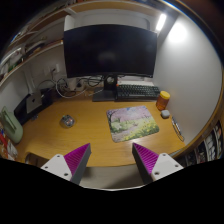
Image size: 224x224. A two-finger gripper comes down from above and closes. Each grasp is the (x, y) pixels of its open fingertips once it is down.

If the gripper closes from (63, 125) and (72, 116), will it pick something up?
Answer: Yes

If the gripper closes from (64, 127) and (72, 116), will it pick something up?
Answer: Yes

